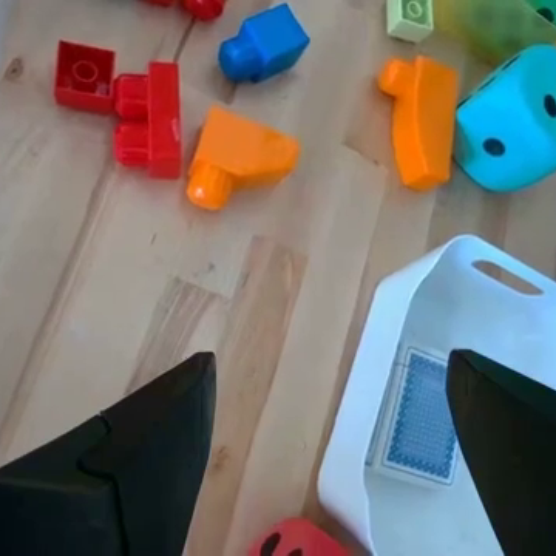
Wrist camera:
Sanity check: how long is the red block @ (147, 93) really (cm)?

close to 5.8 centimeters

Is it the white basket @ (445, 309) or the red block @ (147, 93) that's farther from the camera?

The white basket, it's more distant.

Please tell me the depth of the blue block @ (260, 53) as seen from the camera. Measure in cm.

Estimated at 33.0 centimeters.

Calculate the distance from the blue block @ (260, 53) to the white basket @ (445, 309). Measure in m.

Straight line: 0.223 meters.

